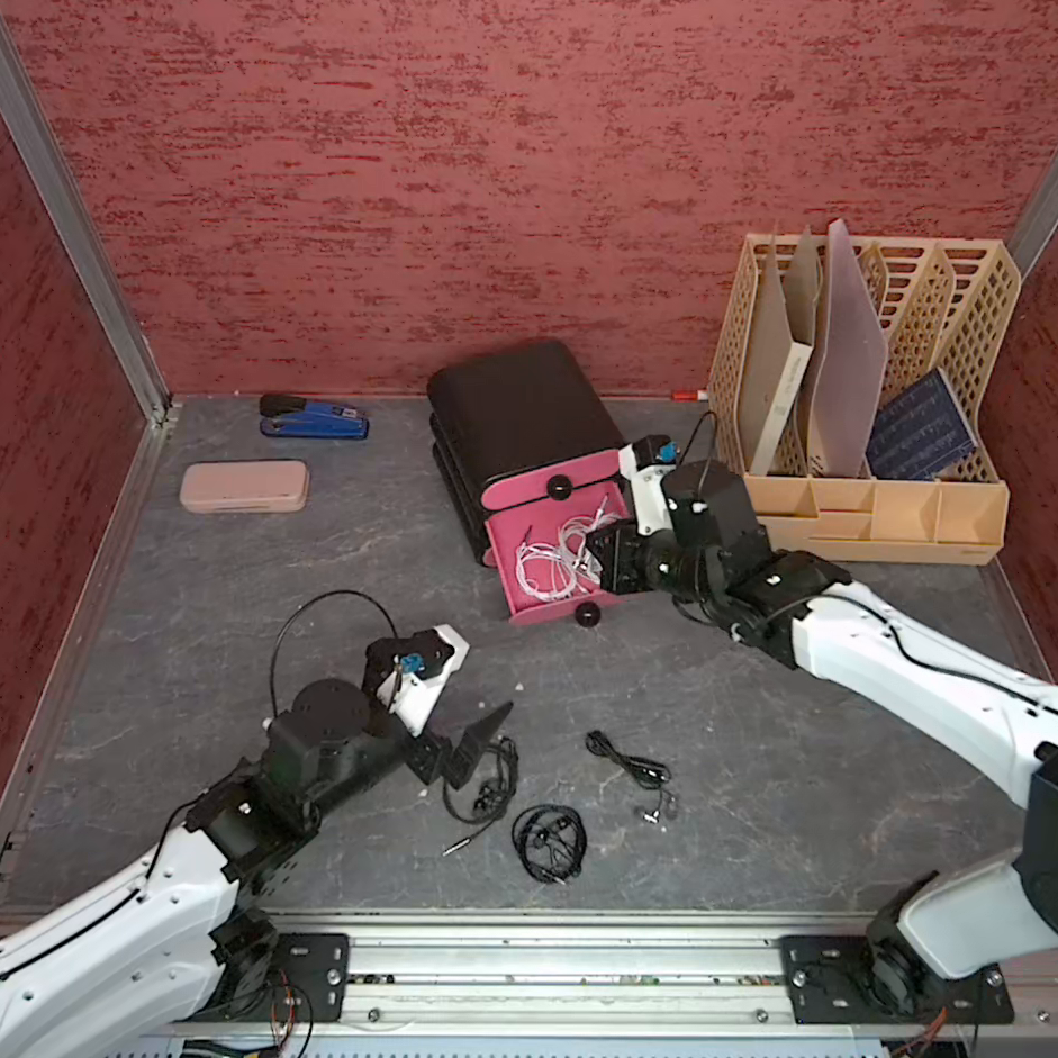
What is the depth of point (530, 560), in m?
0.97
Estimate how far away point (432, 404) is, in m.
1.02
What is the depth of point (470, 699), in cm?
93.2
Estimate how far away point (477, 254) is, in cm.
106.8
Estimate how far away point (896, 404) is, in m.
1.08
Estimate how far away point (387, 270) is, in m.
1.09
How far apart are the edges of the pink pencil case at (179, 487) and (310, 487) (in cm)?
17.9
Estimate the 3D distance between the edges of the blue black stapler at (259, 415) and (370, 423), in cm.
16.1
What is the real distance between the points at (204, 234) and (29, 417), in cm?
31.1
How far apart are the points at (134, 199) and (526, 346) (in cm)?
53.5
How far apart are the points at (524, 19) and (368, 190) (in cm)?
27.2
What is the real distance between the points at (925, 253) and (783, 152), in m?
0.26
